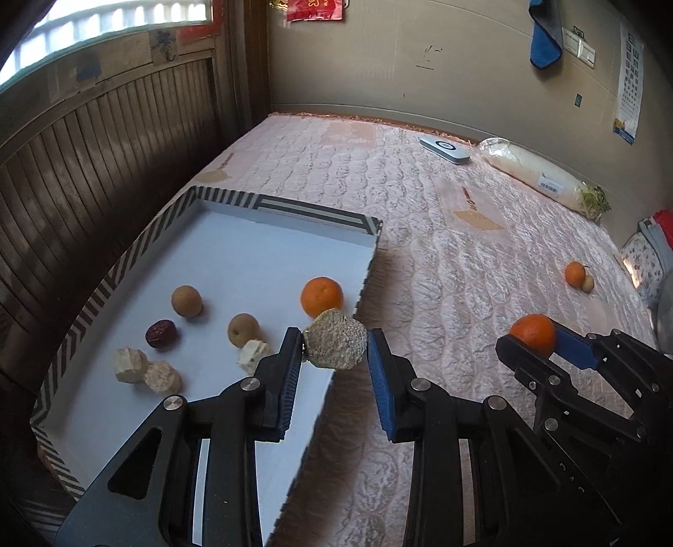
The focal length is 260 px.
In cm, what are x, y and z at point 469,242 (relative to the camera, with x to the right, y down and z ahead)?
(15.9, -3.8, 27.1)

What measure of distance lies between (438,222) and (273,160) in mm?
265

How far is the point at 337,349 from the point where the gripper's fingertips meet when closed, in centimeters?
1.7

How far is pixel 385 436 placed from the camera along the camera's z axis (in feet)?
0.480

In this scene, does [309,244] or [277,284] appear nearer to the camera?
[277,284]

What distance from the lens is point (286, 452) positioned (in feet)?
0.447

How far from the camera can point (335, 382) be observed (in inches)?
6.71

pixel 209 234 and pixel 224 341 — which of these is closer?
pixel 224 341

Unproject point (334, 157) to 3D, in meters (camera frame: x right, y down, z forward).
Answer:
(0.003, -0.189, 0.387)

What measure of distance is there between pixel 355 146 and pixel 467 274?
0.308 metres

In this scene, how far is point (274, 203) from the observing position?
0.250 m

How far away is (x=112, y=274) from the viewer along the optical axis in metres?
0.181

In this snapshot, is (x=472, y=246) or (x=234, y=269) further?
(x=472, y=246)

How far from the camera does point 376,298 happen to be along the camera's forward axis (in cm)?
21.8

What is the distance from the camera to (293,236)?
260 mm

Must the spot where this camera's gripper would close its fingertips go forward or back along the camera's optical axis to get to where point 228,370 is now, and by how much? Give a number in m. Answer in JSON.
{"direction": "forward", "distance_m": 0.039}

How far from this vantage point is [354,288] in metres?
0.222

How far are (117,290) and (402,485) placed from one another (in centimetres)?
29.2

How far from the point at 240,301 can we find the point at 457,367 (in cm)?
18.5

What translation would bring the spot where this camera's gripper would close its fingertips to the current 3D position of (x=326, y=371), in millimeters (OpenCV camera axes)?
(-5, 33, 44)

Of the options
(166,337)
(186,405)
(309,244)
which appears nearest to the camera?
(186,405)

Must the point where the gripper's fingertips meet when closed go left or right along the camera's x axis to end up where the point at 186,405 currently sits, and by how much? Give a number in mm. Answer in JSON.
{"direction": "left", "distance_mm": 44}

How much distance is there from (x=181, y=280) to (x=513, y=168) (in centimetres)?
56.6

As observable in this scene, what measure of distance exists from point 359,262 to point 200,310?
0.148 m

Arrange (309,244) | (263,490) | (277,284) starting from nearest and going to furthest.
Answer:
(263,490)
(277,284)
(309,244)

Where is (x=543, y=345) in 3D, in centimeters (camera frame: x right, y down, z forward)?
(12.0, 4.0, 10.8)

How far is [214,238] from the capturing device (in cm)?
25.6
